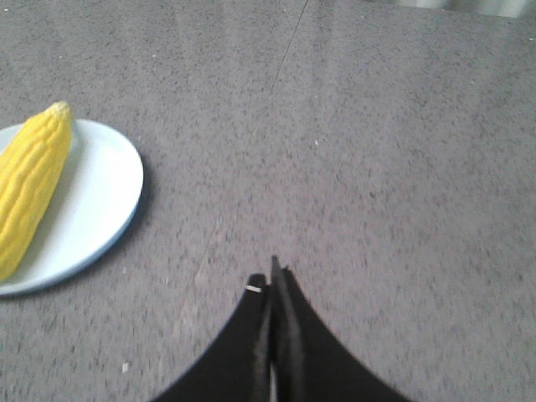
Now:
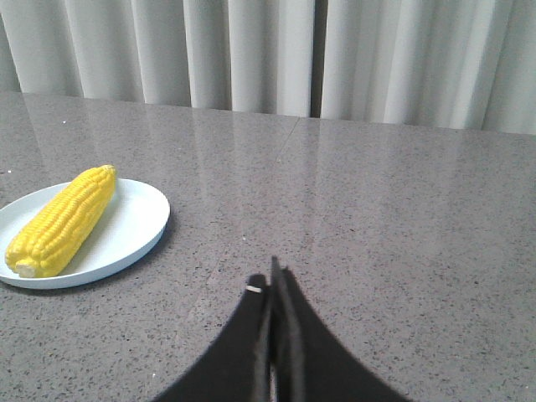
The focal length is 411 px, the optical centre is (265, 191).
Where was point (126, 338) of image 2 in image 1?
[101, 366]
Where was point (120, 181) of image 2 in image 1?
[78, 122]
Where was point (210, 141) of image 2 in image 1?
[194, 43]
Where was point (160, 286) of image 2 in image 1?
[138, 286]
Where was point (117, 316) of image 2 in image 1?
[88, 331]
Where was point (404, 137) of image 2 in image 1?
[441, 34]
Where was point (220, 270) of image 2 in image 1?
[210, 260]
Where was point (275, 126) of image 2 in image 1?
[277, 14]
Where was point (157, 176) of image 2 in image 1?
[127, 104]
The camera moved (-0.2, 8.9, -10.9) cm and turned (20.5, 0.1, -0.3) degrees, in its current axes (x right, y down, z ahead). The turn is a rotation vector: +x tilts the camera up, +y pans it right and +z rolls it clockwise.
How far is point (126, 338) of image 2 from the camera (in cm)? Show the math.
In image 1: (101, 366)
Lens distortion: small
Without the rotation = (101, 366) rotated by (-20.5, -0.1, 0.3) degrees = (54, 581)
Shift in y = 581 - 338 = 243 px
Pixels from centre = 581 - 191 = 390 px
Depth = (focal length * move down - pixels from centre * move ahead) / shift = (411 * 8.9 - 390 * (-10.9)) / 243 = (3657.9 - (-4251)) / 243 = 7908.9 / 243 = 32.5 cm
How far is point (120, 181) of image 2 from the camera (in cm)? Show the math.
In image 1: (78, 122)
Lens distortion: small
Without the rotation = (78, 122) rotated by (-20.5, -0.1, 0.3) degrees = (76, 270)
Shift in y = 270 - 181 = 89 px
Pixels from centre = 270 - 191 = 79 px
Depth = (focal length * move down - pixels from centre * move ahead) / shift = (411 * 8.9 - 79 * (-10.9)) / 89 = (3657.9 - (-861.1)) / 89 = 4519 / 89 = 50.8 cm
